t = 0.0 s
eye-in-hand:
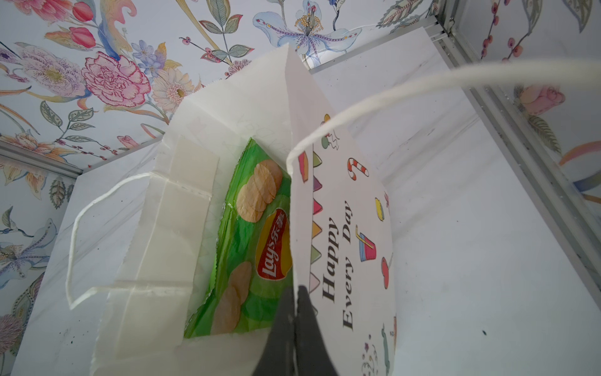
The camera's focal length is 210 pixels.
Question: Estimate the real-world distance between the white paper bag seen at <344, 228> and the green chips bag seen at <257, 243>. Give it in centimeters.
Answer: 9.3 cm.

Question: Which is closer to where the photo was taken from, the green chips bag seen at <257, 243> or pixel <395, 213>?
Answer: The green chips bag seen at <257, 243>.

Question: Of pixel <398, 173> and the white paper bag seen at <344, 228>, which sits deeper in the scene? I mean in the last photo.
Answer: Pixel <398, 173>.

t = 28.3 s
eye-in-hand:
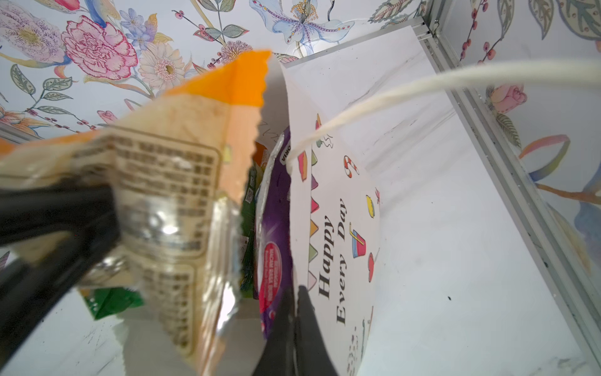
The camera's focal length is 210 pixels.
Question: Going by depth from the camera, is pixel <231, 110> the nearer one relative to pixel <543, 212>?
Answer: Yep.

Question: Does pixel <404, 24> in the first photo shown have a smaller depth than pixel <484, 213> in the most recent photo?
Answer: Nope.

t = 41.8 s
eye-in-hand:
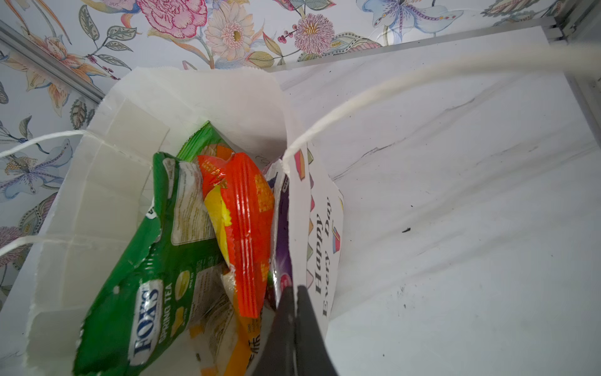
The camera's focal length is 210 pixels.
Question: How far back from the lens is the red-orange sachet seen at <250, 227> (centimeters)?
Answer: 12.2 cm.

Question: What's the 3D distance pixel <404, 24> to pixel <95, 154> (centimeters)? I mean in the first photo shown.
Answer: 97.7 cm.

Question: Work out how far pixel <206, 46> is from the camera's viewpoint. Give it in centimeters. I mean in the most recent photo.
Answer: 51.6 cm.

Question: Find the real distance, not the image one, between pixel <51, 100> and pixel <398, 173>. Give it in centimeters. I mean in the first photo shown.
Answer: 81.9 cm.

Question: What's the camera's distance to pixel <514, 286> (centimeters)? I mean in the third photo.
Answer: 26.4 cm.

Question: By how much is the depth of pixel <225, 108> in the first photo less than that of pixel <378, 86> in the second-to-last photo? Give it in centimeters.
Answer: 23.3 cm.

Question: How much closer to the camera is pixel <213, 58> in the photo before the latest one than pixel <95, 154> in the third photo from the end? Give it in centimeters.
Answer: 17.7 cm.

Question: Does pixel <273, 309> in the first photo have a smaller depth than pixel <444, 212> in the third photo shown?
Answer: Yep.

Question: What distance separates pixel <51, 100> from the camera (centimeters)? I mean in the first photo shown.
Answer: 52.2 cm.

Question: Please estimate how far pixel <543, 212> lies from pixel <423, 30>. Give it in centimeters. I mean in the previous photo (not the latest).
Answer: 40.1 cm.

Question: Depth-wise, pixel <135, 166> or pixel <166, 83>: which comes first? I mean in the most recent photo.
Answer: Pixel <166, 83>.

